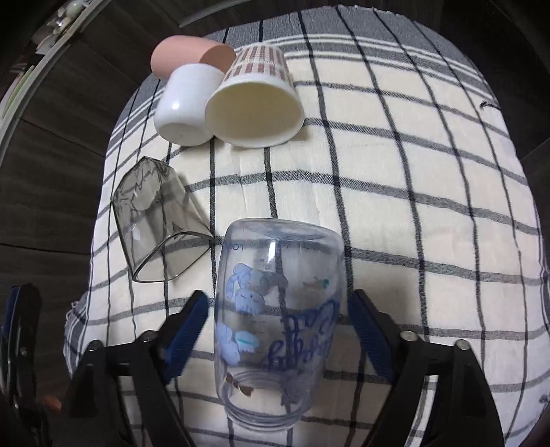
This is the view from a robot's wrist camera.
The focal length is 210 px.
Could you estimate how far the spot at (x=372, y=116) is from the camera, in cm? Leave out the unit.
14.9

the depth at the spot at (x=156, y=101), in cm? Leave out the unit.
23.3

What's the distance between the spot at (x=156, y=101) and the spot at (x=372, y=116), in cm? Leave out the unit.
29.7

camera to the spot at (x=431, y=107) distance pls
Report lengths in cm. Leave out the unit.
13.2

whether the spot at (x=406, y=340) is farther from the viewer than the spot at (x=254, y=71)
no

